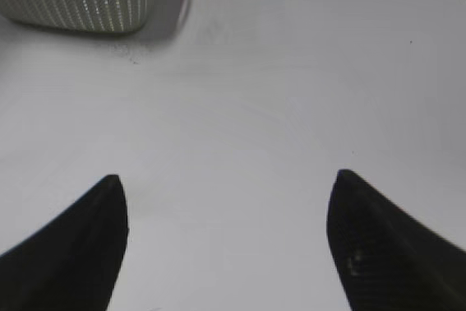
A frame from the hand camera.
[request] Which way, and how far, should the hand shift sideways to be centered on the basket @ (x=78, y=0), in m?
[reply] left by 0.143 meters
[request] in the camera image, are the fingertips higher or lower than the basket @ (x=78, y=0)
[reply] lower
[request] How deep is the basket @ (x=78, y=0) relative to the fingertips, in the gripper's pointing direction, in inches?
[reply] 12.5 inches
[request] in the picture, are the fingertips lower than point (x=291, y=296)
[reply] no
